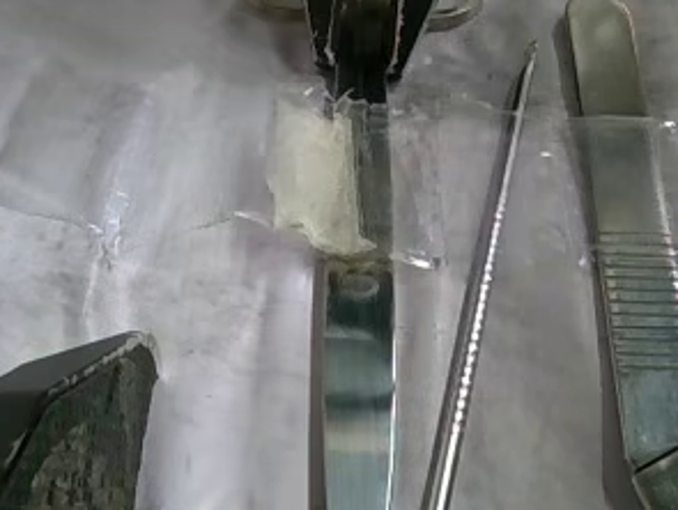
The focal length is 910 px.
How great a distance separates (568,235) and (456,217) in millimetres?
15

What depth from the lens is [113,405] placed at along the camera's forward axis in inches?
3.25

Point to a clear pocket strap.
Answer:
(327, 171)

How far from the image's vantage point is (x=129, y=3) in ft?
0.509

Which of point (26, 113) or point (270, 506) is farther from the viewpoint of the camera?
point (26, 113)

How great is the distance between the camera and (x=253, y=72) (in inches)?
5.66

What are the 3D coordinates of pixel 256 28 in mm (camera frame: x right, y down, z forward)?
(-14, -37, 152)

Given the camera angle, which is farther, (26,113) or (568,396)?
(26,113)

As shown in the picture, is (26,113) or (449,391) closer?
(449,391)

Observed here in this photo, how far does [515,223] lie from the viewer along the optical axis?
12.2 cm

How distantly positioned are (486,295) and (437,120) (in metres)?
0.034

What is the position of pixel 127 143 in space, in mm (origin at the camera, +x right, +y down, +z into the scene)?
(-30, -16, 131)

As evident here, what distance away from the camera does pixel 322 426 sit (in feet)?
0.333

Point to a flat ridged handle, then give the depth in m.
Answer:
(642,382), 0.103 m

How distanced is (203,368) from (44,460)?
3.7cm

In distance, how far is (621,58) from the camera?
143mm

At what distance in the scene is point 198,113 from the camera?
0.447 ft

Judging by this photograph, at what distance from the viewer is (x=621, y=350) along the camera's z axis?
10.6 cm

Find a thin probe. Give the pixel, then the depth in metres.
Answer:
(458, 430), 0.100 metres

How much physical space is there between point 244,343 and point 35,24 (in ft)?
0.238
